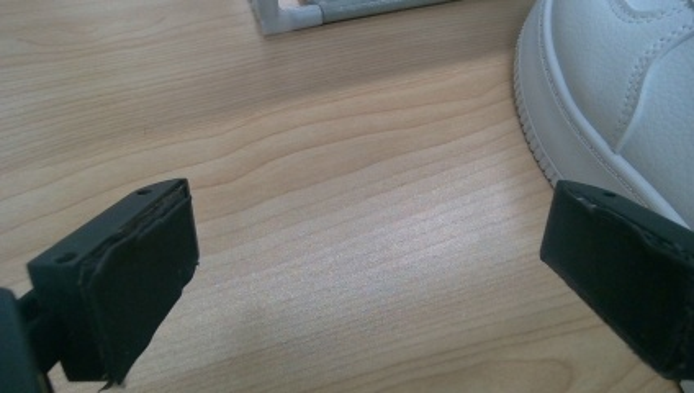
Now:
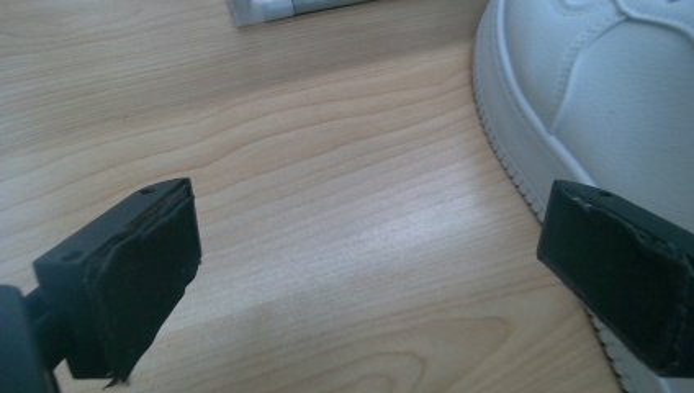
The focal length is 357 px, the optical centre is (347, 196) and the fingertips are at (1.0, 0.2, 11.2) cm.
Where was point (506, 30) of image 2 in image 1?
[556, 39]
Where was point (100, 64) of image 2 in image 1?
[121, 73]
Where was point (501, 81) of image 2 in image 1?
[551, 93]
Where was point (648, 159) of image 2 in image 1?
out of view
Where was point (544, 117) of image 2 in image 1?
[607, 134]
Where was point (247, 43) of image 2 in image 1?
[274, 52]
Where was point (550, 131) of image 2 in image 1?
[615, 150]
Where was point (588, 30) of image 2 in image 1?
[661, 38]
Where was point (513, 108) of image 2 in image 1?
[566, 124]
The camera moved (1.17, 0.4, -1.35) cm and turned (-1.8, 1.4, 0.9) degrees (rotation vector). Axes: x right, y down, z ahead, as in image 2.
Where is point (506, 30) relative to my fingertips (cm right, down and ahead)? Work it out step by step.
Same point in image 1: (556, 39)
Lens distortion: small
With the camera's turn undone = (556, 39) rotated by (1.8, -1.4, -0.9) degrees = (545, 24)
Parallax in x = 545 - 506 = 39 px
Pixels from centre = 545 - 347 = 198 px
Depth = (focal length · move right - pixels from centre · move ahead) / parallax = (357 · 1.17 - 198 · (-1.35)) / 39 = (417.69 - (-267.3)) / 39 = 684.99 / 39 = 17.6 cm
Right of the camera = (x - centre x) · depth / focal length = (506 - 347) · 17.6 / 357 = 7.8 cm
Down from the camera = (y - centre y) · depth / focal length = (30 - 196) · 17.6 / 357 = -8.2 cm
From the fingertips = (right, down, depth) - fingertips = (7.8, -8.2, 17.6) - (1.0, 0.2, 11.2) = (6.8, -8.4, 6.4) cm
Between the fingers? no
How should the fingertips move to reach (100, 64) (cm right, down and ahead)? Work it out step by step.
Same point in image 1: (121, 73)
Lens distortion: small
With the camera's turn undone = (121, 73) rotated by (1.8, -1.4, -0.9) degrees = (104, 62)
Parallax in x = 104 - 100 = 4 px, too small to triangulate
Depth ≈ 19.3 cm
Right of the camera ≈ -13.5 cm
Down from the camera ≈ -7.2 cm
From the fingertips = (right, down, depth) - fingertips = (-13.5, -7.2, 19.3) - (1.0, 0.2, 11.2) = (-14.5, -7.4, 8.1) cm
Between the fingers? no
